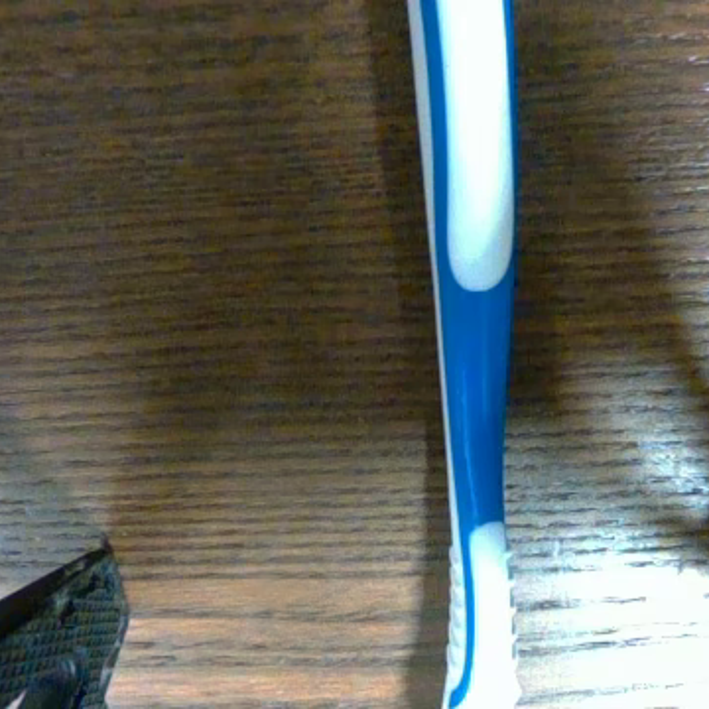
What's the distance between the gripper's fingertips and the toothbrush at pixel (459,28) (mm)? 74 mm in a straight line.
